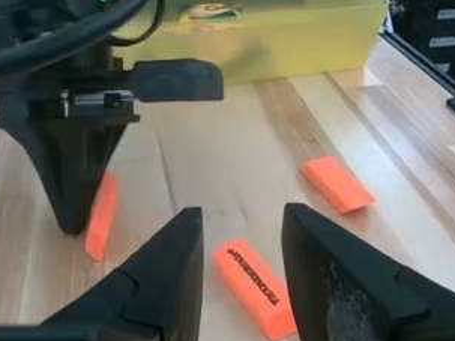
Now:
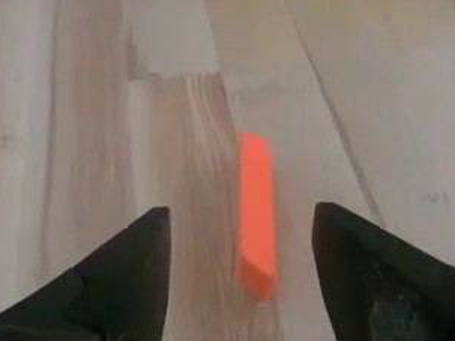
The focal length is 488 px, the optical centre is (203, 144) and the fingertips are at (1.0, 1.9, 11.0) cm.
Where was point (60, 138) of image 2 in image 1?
out of view
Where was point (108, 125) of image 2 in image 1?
[25, 179]
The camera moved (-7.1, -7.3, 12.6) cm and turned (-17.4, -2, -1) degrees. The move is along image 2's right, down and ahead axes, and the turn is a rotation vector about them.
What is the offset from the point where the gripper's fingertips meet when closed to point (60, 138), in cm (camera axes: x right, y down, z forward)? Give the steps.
Match in image 1: out of view, so can't triangulate
Depth ≈ 20.7 cm
Right of the camera = (x - centre x) × depth / focal length = (60 - 203) × 20.7 / 488 = -6.1 cm
Down from the camera = (y - centre y) × depth / focal length = (138 - 144) × 20.7 / 488 = -0.3 cm
From the fingertips = (right, down, depth) - fingertips = (-6.1, -0.3, 20.7) - (1.0, 1.9, 11.0) = (-7.1, -2.2, 9.7) cm
If I closed now, would that point be between the fingertips? no
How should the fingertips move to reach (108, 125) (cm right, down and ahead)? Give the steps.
Match in image 1: (25, 179)
Lens distortion: small
Corrected for the turn = (25, 179) rotated by (17.4, 2, 1) degrees = (41, 26)
Shift in y = 26 - 125 = -99 px
Pixels from centre = 26 - 144 = -118 px
Depth = (focal length × move down - pixels from centre × move ahead) / shift = (488 × (-7.3) - (-118) × 12.6) / (-99) = (-3562.4 - (-1486.8)) / (-99) = -2075.6 / (-99) = 21.0 cm
Right of the camera = (x - centre x) × depth / focal length = (108 - 203) × 21.0 / 488 = -4.1 cm
Down from the camera = (y - centre y) × depth / focal length = (125 - 144) × 21.0 / 488 = -0.8 cm
From the fingertips = (right, down, depth) - fingertips = (-4.1, -0.8, 21.0) - (1.0, 1.9, 11.0) = (-5.1, -2.7, 10.0) cm
If I closed now, would that point be between the fingertips? no
